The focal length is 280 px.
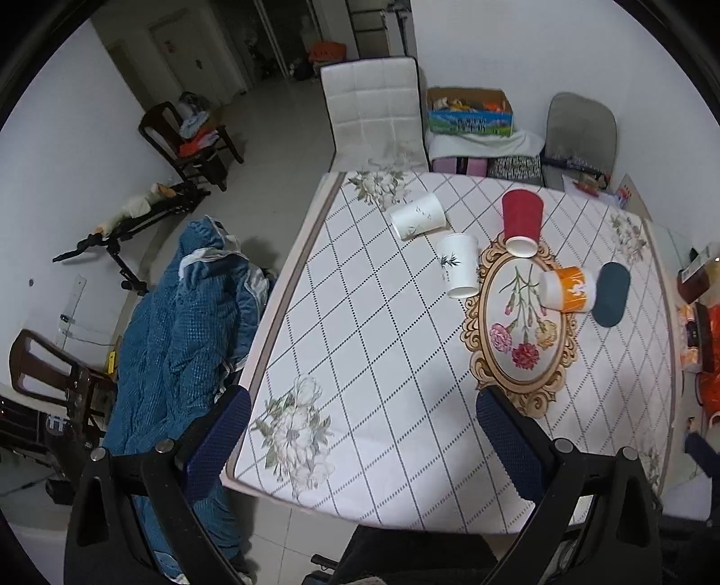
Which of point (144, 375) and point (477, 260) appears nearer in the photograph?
point (477, 260)

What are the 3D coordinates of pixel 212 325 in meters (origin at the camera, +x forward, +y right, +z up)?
(0.827, -0.505, -0.068)

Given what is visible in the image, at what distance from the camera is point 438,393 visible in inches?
15.87

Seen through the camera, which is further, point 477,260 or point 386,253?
point 386,253

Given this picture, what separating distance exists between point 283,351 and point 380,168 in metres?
0.972

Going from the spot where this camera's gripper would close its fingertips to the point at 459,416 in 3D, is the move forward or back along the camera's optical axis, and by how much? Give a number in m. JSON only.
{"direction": "forward", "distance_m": 0.251}

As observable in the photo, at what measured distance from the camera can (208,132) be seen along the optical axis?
5.399ft

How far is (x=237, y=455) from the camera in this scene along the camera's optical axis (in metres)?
0.404

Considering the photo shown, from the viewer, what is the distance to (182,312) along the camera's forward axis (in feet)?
2.677

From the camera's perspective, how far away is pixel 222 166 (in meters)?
2.016

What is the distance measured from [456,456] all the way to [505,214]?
1.516 feet

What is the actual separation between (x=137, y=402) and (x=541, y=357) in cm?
141.9

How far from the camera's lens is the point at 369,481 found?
0.361 m

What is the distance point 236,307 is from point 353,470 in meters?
0.766

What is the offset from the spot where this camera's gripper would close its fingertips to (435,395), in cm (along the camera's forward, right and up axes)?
(27.3, 11.4, -10.7)

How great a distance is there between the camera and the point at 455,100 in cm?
97.7

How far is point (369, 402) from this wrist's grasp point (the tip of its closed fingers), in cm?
31.0

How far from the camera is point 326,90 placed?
959 millimetres

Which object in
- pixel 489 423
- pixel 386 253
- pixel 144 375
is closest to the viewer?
pixel 489 423

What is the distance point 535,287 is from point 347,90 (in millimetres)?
1134

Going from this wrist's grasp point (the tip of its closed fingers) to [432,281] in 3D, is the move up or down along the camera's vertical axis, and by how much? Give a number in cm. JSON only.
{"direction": "up", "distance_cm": 7.6}

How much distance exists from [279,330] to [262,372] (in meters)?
0.087

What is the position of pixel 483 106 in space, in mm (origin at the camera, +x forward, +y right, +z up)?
(947, 564, 929)

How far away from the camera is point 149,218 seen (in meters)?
1.455

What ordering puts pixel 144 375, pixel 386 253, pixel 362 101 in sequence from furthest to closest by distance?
1. pixel 362 101
2. pixel 144 375
3. pixel 386 253

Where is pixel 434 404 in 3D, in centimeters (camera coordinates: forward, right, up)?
(39.7, 11.2, -15.4)

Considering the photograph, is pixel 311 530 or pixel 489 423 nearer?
pixel 489 423
